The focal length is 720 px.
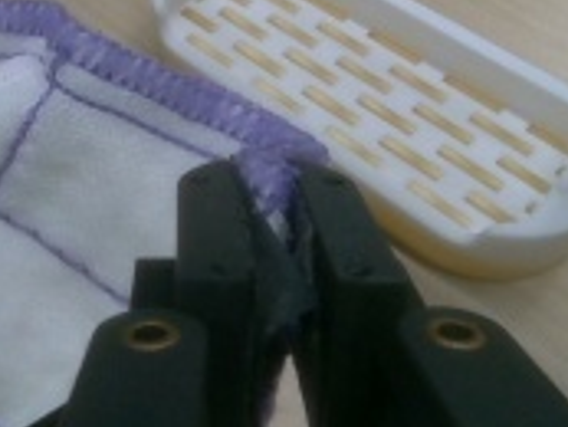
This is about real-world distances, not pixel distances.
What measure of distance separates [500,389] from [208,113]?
0.062 m

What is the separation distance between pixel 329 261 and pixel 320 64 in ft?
0.592

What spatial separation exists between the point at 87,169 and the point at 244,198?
0.111 feet

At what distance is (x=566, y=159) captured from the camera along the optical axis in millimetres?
233

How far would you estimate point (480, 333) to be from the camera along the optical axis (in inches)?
2.84

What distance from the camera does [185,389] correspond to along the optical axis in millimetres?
60

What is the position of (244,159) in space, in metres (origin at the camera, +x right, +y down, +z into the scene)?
(-0.006, -0.008, 0.103)

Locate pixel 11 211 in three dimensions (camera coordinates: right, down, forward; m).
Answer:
(-0.048, 0.000, 0.120)

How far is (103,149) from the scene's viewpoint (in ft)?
0.371

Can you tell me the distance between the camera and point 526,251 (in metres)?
0.209

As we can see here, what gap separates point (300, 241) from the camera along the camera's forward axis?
0.091m

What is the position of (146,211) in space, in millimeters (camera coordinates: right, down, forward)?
(-22, 0, 110)

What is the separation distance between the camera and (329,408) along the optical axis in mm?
79

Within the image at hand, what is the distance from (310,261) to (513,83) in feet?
0.569

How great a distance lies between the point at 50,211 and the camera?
117mm

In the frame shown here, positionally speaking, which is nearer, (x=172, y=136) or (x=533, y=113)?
(x=172, y=136)

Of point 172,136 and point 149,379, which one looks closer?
point 149,379

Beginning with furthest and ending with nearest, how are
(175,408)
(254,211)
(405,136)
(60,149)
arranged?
(405,136) → (60,149) → (254,211) → (175,408)

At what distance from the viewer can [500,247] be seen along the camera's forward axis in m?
0.209

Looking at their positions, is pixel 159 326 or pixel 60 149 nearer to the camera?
pixel 159 326

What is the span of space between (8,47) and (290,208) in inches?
2.42

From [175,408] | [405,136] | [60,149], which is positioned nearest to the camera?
[175,408]
